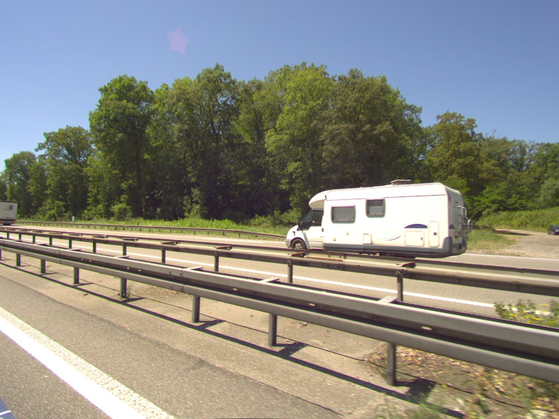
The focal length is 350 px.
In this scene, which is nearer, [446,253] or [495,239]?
[495,239]

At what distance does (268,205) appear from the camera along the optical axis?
48733 mm

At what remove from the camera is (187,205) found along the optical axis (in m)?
57.4

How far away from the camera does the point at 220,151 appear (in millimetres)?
57267

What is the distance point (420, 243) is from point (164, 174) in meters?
64.3

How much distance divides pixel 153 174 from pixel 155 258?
61234mm

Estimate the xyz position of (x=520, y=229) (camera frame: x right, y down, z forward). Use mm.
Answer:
(6515, 538, 10039)

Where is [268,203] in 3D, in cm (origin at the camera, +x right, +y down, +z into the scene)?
(-163, -81, 4879)

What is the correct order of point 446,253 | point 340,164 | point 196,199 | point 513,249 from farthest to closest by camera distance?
point 196,199
point 340,164
point 446,253
point 513,249

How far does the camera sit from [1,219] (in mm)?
53138

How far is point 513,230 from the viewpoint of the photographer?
33.2ft

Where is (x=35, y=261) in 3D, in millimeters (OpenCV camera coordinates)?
(-7798, 1597, 10553)

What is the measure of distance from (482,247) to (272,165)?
4336 centimetres

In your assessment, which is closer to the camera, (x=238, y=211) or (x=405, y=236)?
(x=405, y=236)

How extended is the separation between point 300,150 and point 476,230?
3253 cm

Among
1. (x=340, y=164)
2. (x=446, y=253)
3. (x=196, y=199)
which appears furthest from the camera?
(x=196, y=199)

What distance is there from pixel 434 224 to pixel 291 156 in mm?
30885

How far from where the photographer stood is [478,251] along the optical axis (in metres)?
10.6

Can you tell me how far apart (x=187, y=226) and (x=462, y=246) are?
34.7 meters

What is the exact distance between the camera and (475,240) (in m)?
10.6

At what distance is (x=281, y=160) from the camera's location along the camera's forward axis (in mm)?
48574

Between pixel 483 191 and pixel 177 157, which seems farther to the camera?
pixel 177 157

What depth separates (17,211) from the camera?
55.2 meters
